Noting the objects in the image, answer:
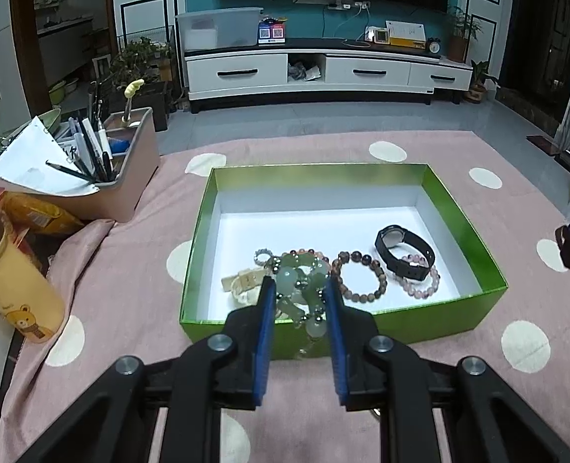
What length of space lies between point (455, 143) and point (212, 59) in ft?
4.81

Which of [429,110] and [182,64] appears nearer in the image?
[182,64]

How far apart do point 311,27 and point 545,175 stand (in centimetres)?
180.3

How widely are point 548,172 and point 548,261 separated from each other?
64.60 inches

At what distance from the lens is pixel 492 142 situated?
1558 millimetres

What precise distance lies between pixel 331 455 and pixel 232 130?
159.7cm

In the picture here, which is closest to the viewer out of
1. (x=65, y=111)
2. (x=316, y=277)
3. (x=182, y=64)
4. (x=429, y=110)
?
(x=316, y=277)

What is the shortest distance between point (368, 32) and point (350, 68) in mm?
424

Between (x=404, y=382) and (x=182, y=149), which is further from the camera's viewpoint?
(x=182, y=149)

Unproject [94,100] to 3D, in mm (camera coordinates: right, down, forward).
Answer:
(-296, -193, 371)

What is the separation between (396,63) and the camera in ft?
5.54

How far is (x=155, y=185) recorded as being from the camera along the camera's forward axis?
1.475ft

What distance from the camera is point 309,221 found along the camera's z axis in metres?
0.39

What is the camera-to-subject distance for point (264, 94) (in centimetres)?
173.8

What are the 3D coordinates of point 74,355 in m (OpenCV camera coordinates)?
(-0.218, 0.132, 0.242)

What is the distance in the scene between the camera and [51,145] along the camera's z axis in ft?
1.11

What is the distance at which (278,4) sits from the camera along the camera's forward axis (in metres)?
1.60

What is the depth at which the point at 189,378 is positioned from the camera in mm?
68

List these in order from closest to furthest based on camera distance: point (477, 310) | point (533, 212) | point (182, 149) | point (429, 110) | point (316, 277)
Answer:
point (316, 277)
point (477, 310)
point (533, 212)
point (182, 149)
point (429, 110)

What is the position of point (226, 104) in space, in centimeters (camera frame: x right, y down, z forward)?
(-37.6, -78.7, 177.8)

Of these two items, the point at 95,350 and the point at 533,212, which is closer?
the point at 95,350

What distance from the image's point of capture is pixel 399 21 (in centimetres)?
173.1

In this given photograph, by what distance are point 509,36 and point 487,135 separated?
1.33 meters
